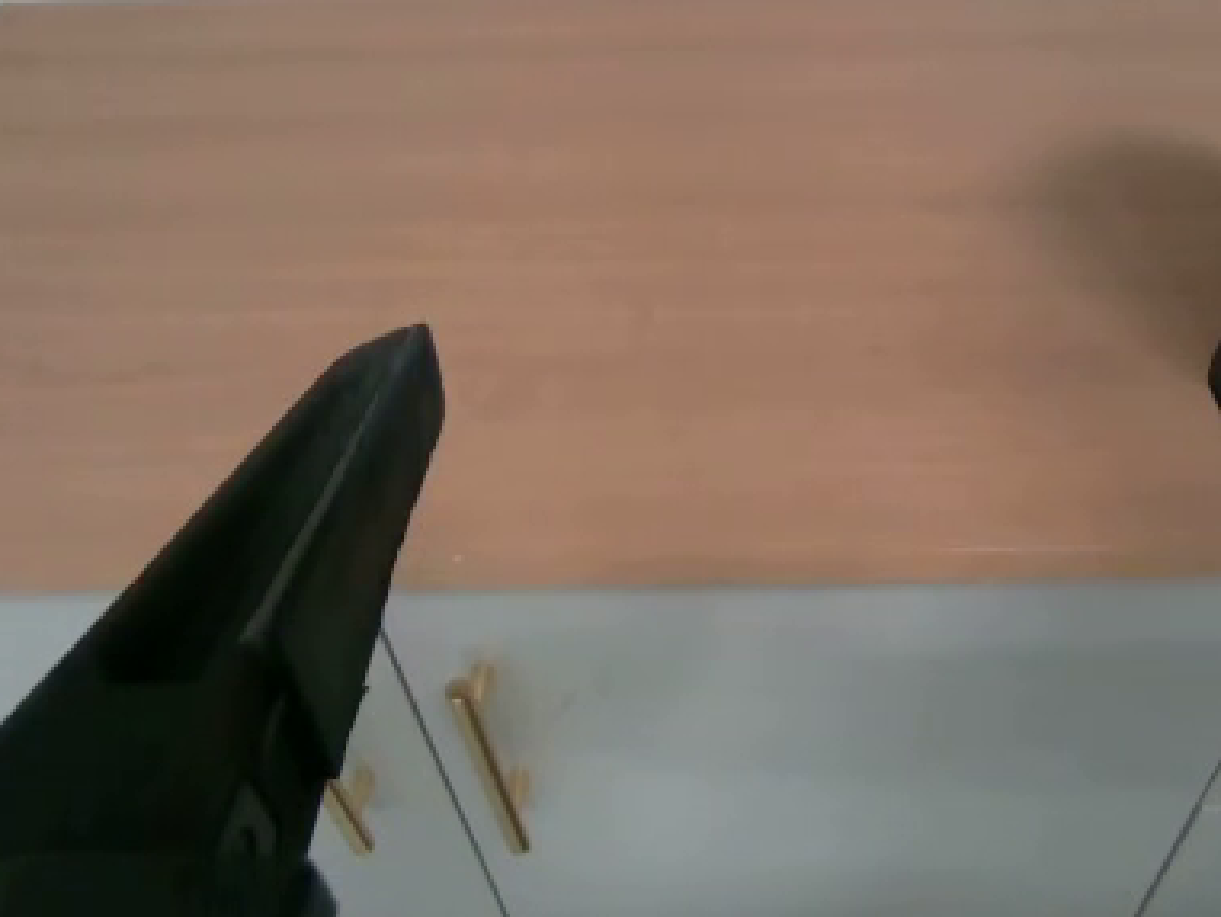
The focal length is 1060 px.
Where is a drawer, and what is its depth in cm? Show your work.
Position in the image: (834, 761)
Endpoints: (446, 768), (1218, 755)
Size in pixels = sqrt((1218 - 446)**2 + (768 - 755)**2) = 772 px
Actual size ~ 39.5 cm
Distance from the camera = focal length * actual size / size in pixels = 1060 * 39.5 / 772 = 54.2 cm
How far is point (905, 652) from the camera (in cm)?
45.9
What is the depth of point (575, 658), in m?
0.454
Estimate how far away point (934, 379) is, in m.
0.470
